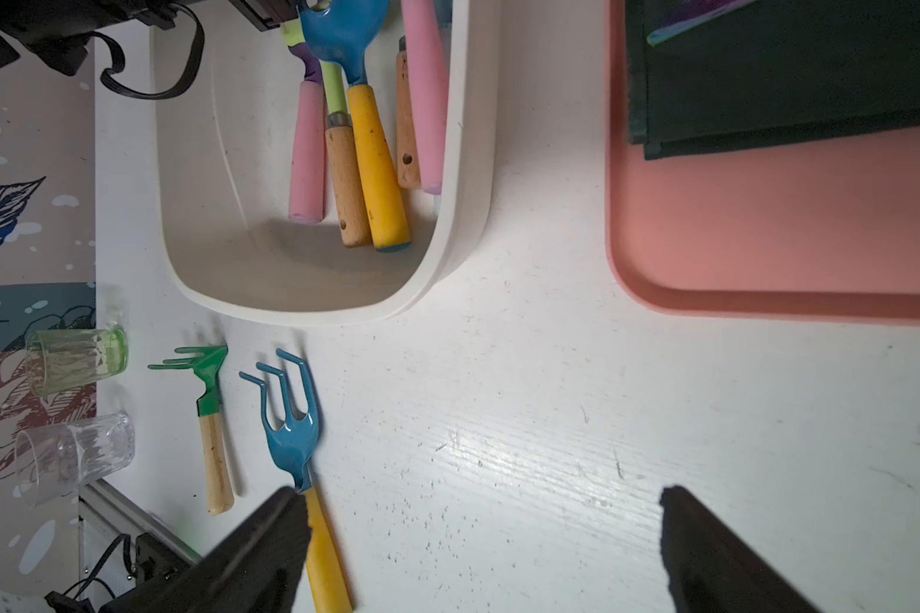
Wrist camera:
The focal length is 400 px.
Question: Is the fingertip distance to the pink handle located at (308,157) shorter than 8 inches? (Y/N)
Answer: N

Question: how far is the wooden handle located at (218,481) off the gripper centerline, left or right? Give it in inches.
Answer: left: 10.0

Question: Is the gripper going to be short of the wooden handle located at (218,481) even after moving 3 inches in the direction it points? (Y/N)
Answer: Y

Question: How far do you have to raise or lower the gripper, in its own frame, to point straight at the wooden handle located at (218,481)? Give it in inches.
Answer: down: 9.8

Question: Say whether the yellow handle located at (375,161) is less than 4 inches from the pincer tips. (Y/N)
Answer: N

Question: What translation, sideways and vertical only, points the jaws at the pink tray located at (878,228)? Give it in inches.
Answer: right: 6.6 and up: 1.2

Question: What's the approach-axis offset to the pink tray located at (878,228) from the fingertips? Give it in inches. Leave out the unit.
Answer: 3.8

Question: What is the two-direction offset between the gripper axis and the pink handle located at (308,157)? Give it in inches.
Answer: left: 5.3 and up: 1.1

